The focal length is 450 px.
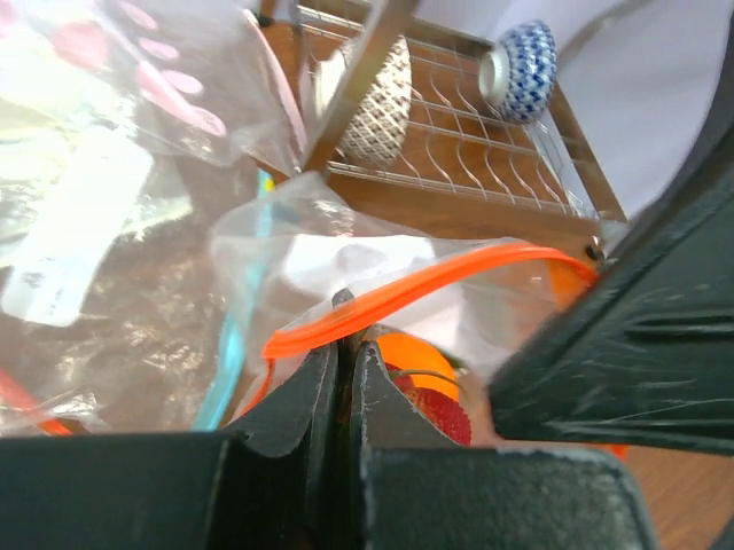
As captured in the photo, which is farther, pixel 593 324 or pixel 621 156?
pixel 621 156

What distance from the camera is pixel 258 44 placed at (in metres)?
0.455

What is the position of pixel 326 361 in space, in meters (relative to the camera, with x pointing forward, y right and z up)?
(0.116, -0.012, -0.021)

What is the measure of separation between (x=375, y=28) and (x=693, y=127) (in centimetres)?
45.9

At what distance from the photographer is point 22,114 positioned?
25.3cm

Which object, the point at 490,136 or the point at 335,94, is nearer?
the point at 335,94

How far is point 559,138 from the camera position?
595mm

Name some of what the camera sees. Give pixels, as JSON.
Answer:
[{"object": "orange fruit", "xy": [419, 353]}, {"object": "orange-red zipper", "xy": [436, 281]}, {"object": "teal strip", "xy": [235, 332]}]

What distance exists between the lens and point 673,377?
0.089 metres

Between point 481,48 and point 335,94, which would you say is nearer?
point 335,94

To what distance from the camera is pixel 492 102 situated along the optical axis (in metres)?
0.544

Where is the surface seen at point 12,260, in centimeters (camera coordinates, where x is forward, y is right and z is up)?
(24.4, -20.0, 1.0)

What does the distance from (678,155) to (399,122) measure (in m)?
0.395

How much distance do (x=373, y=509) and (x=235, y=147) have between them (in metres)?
0.317

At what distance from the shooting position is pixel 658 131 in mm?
542

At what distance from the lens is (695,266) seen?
0.286ft

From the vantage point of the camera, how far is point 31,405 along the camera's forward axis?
236 mm

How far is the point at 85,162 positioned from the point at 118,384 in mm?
135
